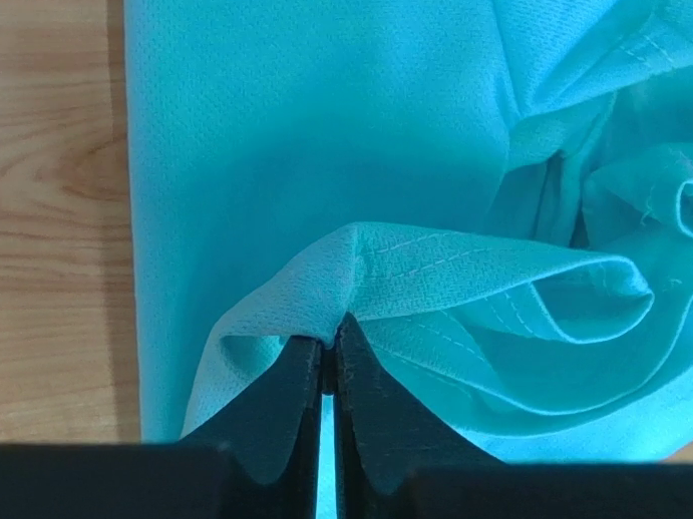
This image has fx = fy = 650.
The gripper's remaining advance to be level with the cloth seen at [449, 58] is 0.072 metres.
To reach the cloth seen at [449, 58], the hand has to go right.
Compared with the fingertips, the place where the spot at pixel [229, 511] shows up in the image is lower.
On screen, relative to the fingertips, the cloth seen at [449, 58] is higher.
